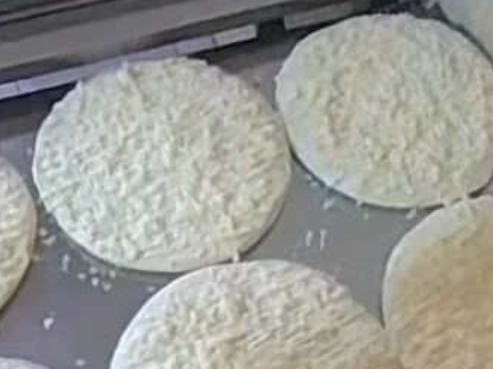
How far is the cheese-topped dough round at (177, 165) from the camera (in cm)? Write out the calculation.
Edges: (31, 166), (291, 166)
Physical size ≈ 21.3 cm
Size in pixels = 291 - 31 = 260 px
Focal length ≈ 930 px
Depth = focal length * physical size / size in pixels = 930 * 21.3 / 260 = 76.2 cm
